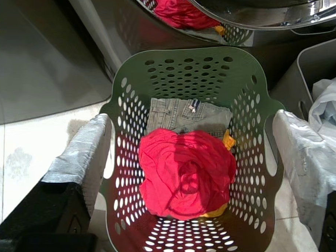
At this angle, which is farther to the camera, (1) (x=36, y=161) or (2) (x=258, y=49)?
(1) (x=36, y=161)

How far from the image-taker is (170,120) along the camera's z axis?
0.624 m

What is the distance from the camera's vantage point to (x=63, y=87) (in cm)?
63.0

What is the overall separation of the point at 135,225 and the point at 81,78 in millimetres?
376

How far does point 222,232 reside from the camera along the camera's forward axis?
0.527m

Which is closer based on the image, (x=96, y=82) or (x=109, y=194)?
(x=109, y=194)

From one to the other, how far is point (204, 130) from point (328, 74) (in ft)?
1.105

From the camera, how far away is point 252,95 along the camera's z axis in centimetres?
49.8

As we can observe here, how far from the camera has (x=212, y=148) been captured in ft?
1.851

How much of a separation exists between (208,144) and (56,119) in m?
0.512

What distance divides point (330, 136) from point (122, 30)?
40.0cm

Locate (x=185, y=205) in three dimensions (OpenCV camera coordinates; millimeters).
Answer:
(43, 196, 590)

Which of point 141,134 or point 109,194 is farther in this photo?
point 141,134

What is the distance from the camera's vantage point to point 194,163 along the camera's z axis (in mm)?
540

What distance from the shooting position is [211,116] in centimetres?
62.9

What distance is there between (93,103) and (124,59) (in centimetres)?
31.2

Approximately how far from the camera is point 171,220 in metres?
0.608

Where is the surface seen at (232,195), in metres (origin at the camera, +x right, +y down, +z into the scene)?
(0.170, 0.183, 0.629)

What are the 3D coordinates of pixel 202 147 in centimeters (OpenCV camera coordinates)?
(8.1, 5.0, 55.3)

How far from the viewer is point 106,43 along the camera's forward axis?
0.458 metres

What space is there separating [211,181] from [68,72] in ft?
1.414
